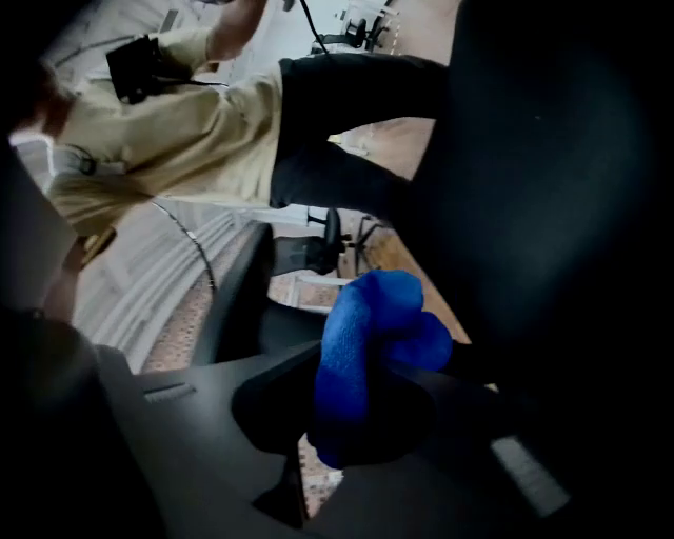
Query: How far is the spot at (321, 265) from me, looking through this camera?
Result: 1.49 metres
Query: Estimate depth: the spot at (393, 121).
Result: 1.24 metres
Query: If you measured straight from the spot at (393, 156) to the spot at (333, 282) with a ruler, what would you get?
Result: 1.38 metres
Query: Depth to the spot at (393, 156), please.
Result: 1.27 metres
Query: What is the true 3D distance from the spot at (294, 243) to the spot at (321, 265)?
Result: 0.38 metres
